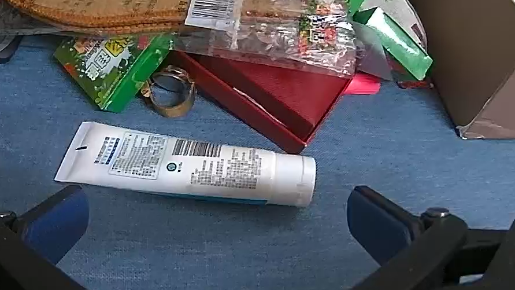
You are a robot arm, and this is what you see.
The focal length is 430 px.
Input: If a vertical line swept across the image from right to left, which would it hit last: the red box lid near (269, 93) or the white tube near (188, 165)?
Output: the white tube
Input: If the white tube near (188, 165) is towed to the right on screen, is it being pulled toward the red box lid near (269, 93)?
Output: yes
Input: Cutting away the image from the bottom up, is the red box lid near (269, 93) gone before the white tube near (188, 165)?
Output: no
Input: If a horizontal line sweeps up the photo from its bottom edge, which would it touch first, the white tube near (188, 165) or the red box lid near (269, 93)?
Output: the white tube
